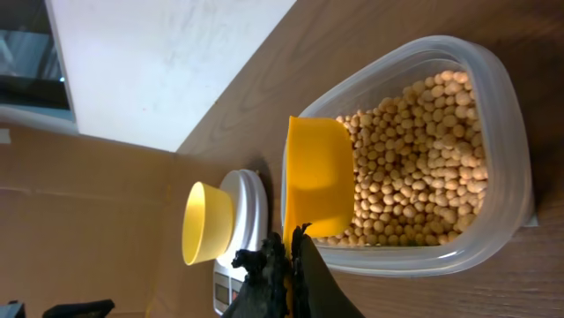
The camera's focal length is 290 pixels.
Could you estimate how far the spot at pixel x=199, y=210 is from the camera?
46.6 centimetres.

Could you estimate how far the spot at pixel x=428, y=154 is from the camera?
16.6 centimetres.

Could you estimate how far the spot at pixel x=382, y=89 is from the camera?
18.5 centimetres.

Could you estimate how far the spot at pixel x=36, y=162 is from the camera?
97.5 centimetres.

